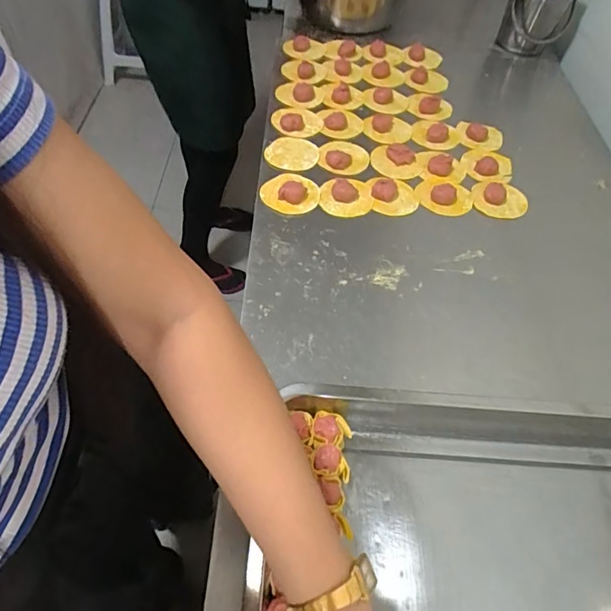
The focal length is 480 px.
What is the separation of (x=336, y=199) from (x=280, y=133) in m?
0.18

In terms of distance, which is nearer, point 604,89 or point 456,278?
point 456,278

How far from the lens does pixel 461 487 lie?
1.593ft

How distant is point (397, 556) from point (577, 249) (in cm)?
48.7

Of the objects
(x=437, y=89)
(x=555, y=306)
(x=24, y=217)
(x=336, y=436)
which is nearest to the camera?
(x=24, y=217)

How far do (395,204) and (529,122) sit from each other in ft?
1.13

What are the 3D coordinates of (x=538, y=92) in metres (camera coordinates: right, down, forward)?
(0.429, -0.392, 0.865)

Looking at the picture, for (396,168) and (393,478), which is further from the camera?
(396,168)

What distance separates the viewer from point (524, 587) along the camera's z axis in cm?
44.9

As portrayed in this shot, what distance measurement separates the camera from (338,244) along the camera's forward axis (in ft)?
2.13

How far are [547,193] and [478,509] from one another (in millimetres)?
488

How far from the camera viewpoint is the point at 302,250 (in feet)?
2.10

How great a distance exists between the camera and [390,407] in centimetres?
50.3

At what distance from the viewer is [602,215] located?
2.349 feet

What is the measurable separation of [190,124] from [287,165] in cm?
54.9

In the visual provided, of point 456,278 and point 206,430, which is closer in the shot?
point 206,430

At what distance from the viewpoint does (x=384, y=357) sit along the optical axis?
1.831ft

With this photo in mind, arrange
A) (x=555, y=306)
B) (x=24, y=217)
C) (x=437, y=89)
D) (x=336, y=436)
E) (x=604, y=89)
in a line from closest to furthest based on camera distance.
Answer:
(x=24, y=217) < (x=336, y=436) < (x=555, y=306) < (x=437, y=89) < (x=604, y=89)

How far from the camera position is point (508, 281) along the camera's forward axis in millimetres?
635

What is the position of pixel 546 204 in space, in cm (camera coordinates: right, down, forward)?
(36.3, -15.3, 71.6)

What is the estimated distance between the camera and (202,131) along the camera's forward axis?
1168 millimetres

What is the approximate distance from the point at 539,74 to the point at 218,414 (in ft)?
3.11

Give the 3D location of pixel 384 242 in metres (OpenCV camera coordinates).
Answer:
(0.107, -0.086, 0.651)
